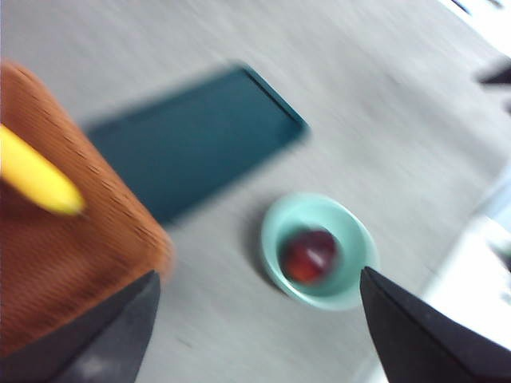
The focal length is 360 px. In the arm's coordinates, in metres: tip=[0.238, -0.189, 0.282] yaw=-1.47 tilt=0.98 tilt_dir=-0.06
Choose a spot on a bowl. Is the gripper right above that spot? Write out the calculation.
Bowl: pixel (300, 211)
Where the gripper would land: (198, 381)
Offset right in the picture ~ 0.098 m
Offset up in the picture ~ 0.172 m
Picture right, in the arm's axes = (cos(yaw), sin(yaw)) = (cos(-1.47), sin(-1.47)) = (0.101, -0.995)
Picture up, in the arm's axes = (-sin(yaw), cos(yaw)) = (0.995, 0.101)
Move = offset right * picture right + offset up * picture up = 0.098 * (0.101, -0.995) + 0.172 * (0.995, 0.101) = (0.181, -0.080) m
Goal = tip + move = (0.238, -0.189) + (0.181, -0.080) = (0.419, -0.269) m
Length of the move = sqrt(0.181**2 + (-0.080)**2) = 0.198 m
Lined up (within 0.02 m)? 0.198 >= 0.02, so no
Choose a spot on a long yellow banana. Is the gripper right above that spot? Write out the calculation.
Long yellow banana: pixel (25, 169)
Where the gripper would land: (198, 381)
Offset right in the picture ~ -0.177 m
Offset up in the picture ~ 0.160 m
Picture right, in the arm's axes = (cos(yaw), sin(yaw)) = (cos(-1.47), sin(-1.47)) = (0.101, -0.995)
Picture up, in the arm's axes = (-sin(yaw), cos(yaw)) = (0.995, 0.101)
Move = offset right * picture right + offset up * picture up = -0.177 * (0.101, -0.995) + 0.160 * (0.995, 0.101) = (0.141, 0.192) m
Goal = tip + move = (0.238, -0.189) + (0.141, 0.192) = (0.379, 0.003) m
Length of the move = sqrt(0.141**2 + 0.192**2) = 0.238 m
Lined up (within 0.02 m)? 0.238 >= 0.02, so no
